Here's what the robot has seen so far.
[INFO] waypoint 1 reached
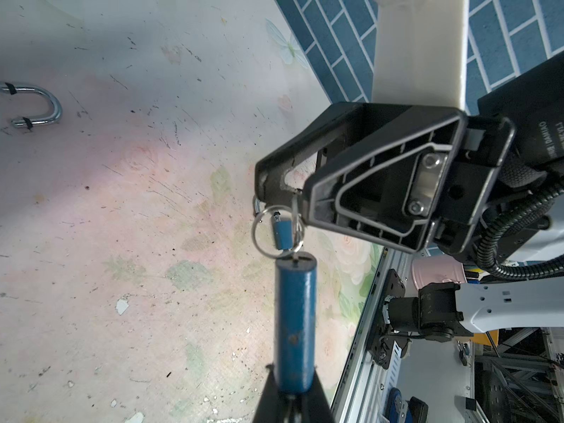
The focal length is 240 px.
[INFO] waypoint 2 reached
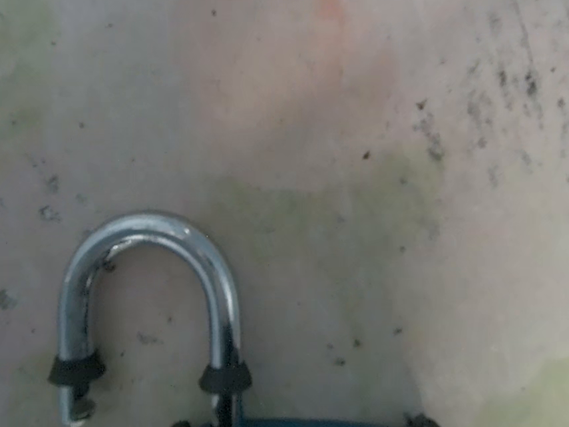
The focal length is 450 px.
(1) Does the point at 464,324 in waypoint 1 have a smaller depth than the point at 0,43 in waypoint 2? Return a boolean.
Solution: False
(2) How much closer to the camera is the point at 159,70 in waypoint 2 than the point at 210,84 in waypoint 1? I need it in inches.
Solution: 10.2 inches
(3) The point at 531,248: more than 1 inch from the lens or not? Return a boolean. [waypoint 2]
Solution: True
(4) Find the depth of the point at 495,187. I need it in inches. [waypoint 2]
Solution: 3.6 inches
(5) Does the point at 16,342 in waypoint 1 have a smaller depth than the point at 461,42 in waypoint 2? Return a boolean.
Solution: False
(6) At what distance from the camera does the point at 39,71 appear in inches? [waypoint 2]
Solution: 3.6 inches
